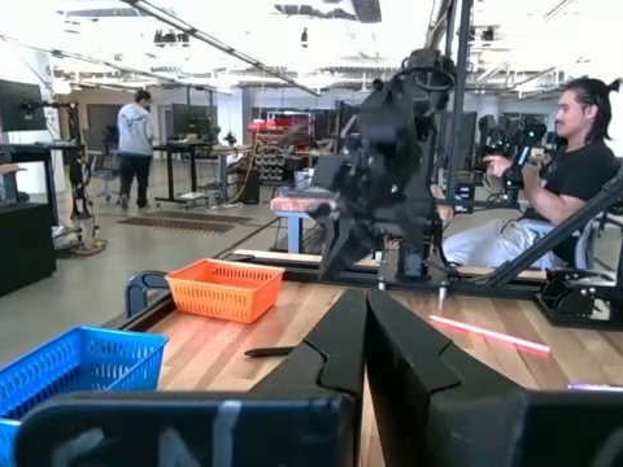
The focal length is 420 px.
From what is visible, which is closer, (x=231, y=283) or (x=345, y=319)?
(x=345, y=319)

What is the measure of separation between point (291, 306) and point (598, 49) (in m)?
4.64

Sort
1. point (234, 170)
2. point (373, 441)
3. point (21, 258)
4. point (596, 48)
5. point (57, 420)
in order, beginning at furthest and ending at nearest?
point (234, 170), point (596, 48), point (21, 258), point (373, 441), point (57, 420)

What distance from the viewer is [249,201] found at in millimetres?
5415

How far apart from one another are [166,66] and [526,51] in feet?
12.56

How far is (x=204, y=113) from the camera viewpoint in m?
4.91

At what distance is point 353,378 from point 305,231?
1996mm

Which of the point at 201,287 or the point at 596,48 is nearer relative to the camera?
the point at 201,287

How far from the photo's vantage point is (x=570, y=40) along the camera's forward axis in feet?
12.84

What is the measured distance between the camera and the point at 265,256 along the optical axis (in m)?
0.90

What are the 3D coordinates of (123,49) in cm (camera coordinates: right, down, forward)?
(-207.1, -203.3, 474.9)

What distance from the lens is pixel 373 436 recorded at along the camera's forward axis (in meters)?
0.39

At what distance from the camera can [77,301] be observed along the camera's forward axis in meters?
2.76

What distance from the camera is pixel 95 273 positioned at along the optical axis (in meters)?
3.32

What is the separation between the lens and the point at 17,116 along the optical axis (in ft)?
11.26

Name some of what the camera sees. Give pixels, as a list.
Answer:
- seated person [549, 169]

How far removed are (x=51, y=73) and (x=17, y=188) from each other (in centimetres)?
189.7

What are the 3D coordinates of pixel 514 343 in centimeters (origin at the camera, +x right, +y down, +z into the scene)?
(28.0, 15.1, 56.2)
